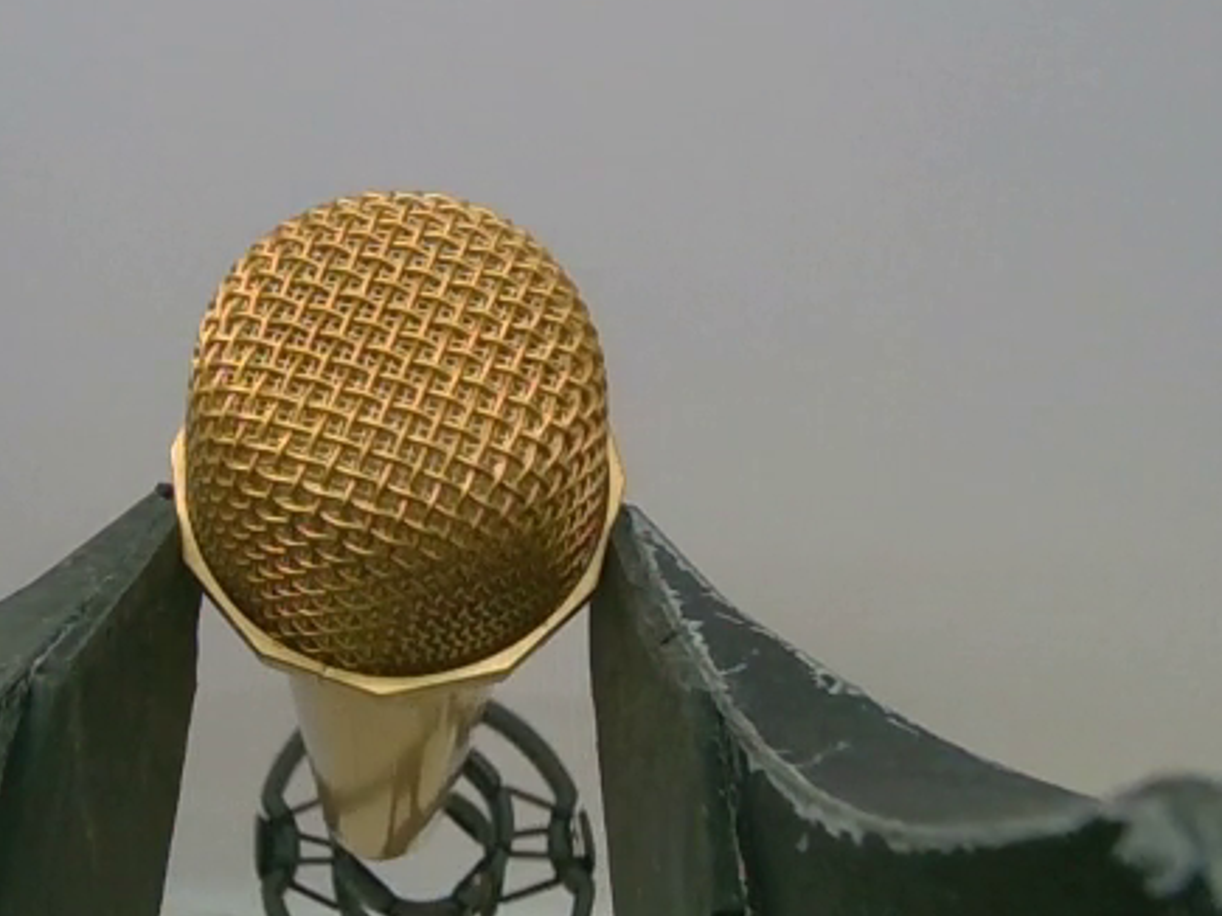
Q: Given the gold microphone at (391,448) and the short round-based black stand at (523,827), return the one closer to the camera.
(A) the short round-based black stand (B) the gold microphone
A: B
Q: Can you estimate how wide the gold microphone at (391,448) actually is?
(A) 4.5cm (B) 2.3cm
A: A
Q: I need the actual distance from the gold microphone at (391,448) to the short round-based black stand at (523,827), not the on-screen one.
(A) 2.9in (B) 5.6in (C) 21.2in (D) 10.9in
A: D
